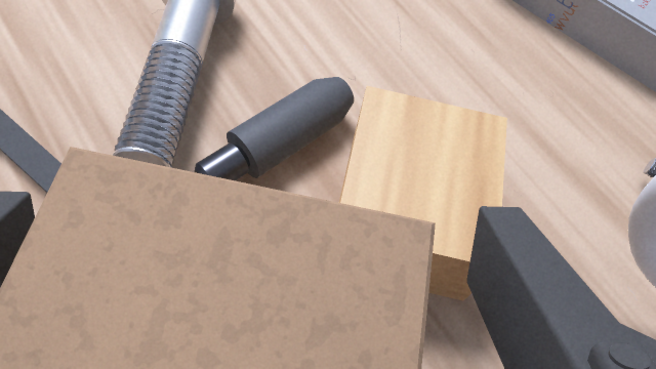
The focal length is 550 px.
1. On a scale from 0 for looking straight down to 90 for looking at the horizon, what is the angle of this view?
29°.
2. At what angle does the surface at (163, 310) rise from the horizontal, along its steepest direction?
0°.
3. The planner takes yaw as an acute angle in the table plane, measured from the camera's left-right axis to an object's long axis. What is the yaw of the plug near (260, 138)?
41°.
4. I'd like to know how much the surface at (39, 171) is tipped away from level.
0°.
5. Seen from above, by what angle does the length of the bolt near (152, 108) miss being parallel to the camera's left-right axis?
83°.
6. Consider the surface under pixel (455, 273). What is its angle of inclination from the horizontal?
90°.
